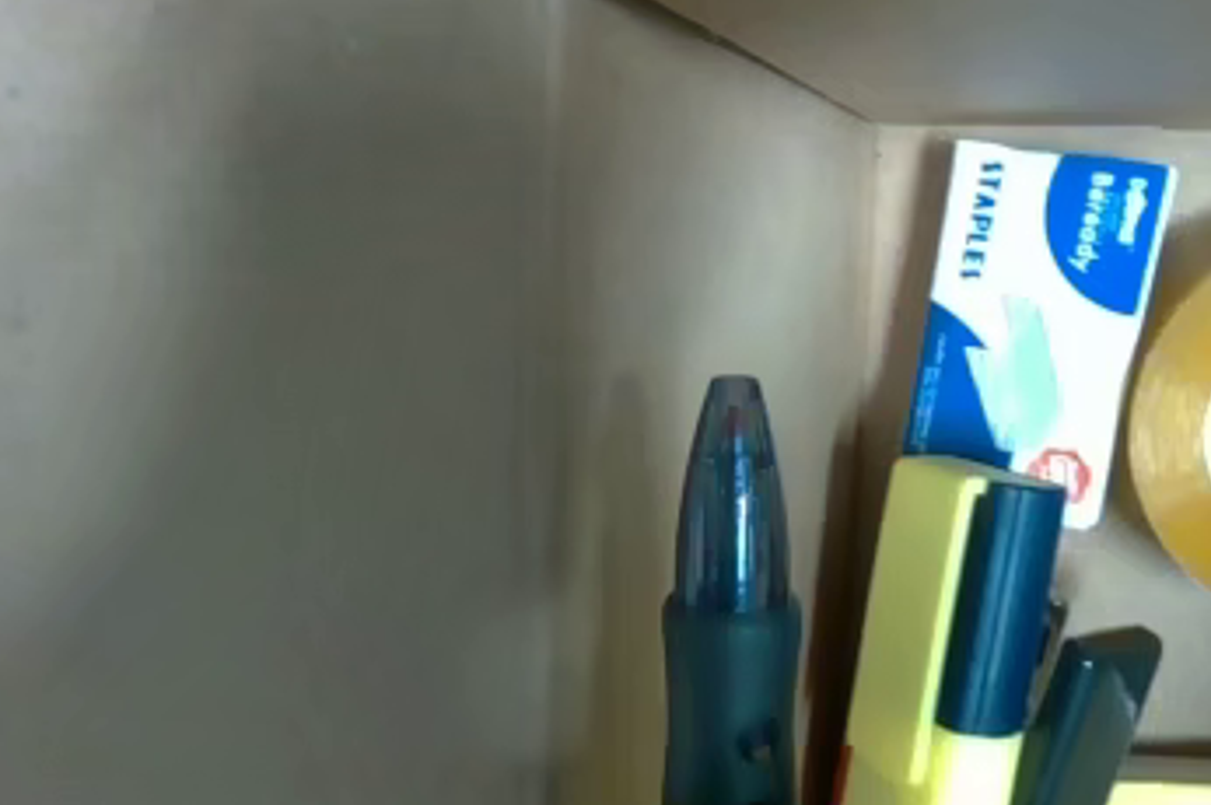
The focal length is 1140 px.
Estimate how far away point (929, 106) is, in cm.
15.1
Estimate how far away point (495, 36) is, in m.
0.087
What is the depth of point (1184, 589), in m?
0.169
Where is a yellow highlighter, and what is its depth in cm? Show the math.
Pixel: (974, 516)
Endpoints: (850, 722), (1015, 752)
Size in the image = √((1015 − 850)² + (752 − 722)²) = 168 px
Actual size ≈ 2.2 cm
Distance from the camera = focal length × actual size / size in the image = 1140 × 2.2 / 168 = 14.9 cm
